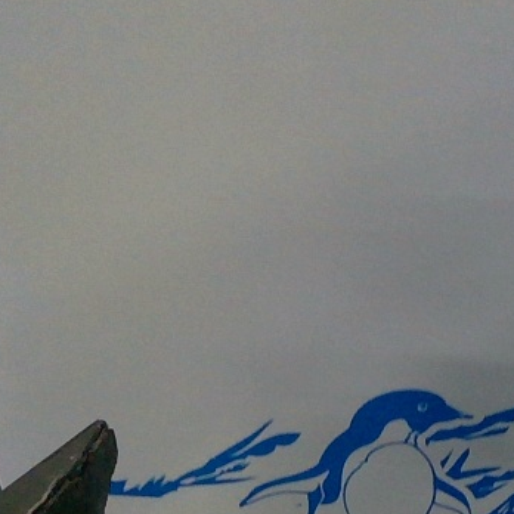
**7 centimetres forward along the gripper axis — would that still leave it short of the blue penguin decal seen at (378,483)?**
yes

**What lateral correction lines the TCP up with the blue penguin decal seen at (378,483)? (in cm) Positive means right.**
2.8

